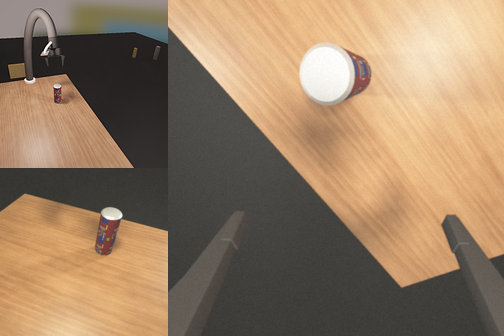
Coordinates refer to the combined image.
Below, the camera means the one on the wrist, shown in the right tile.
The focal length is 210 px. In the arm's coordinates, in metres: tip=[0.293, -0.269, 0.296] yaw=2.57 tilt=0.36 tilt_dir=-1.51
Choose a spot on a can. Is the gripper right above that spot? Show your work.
Can: at (333, 73)
Going straight down, the gripper lands at: (380, 124)
Gap right in the picture ≈ -0.036 m
Gap up in the picture ≈ 0.072 m
Picture right, in the arm's axes = (cos(yaw), sin(yaw)) = (cos(2.57), sin(2.57)) = (-0.841, 0.541)
Picture up, in the arm's axes = (-sin(yaw), cos(yaw)) = (-0.541, -0.841)
Move = gap right * picture right + gap up * picture up = -0.036 * (-0.841, 0.541) + 0.072 * (-0.541, -0.841) = (-0.009, -0.080) m
New position = tip + move = (0.293, -0.269) + (-0.009, -0.080) = (0.284, -0.349) m
Distance to move = sqrt((-0.009)^2 + (-0.080)^2) = 0.081 m
Lined up (within 0.02 m)? 0.081 >= 0.02, so no
